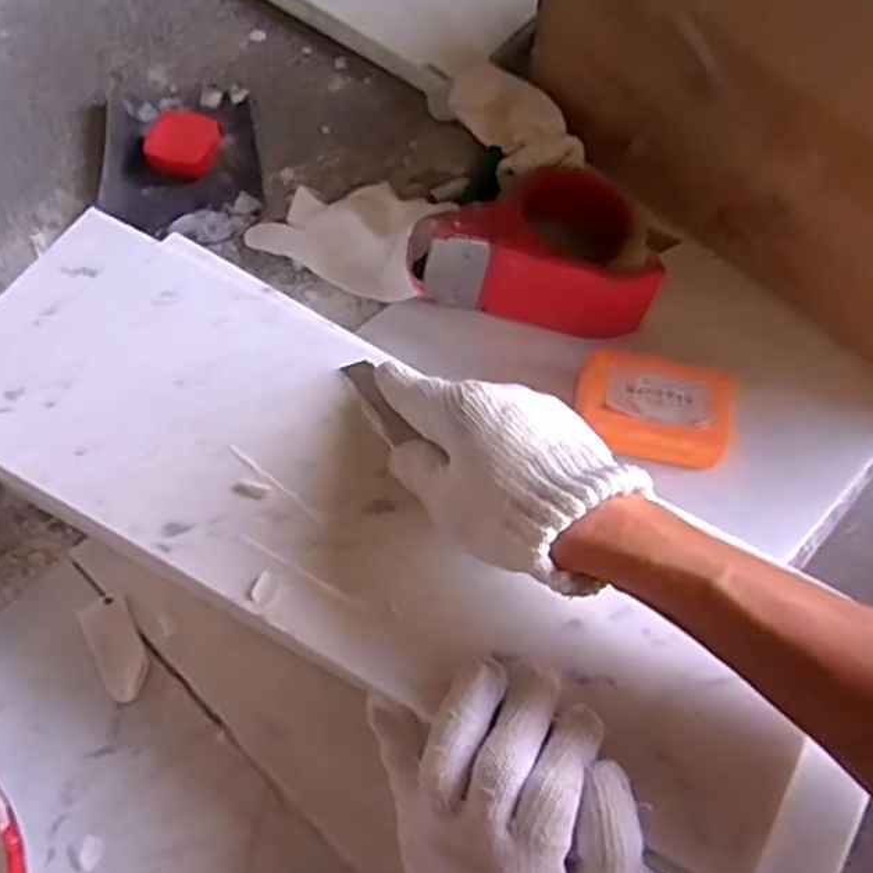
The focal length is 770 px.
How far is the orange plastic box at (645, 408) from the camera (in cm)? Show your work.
Edges: (574, 394), (732, 428)
Real size ≈ 10.1 cm
Size in the image = √((732 − 574)² + (428 − 394)²) = 162 px
Depth = focal length × real size / size in the image = 770 × 10.1 / 162 = 48.0 cm
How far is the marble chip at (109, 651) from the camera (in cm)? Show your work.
Edges: (95, 600), (137, 697)
Real size ≈ 5.7 cm
Size in the image = √((137 − 95)² + (697 − 600)²) = 106 px
Depth = focal length × real size / size in the image = 770 × 5.7 / 106 = 41.4 cm
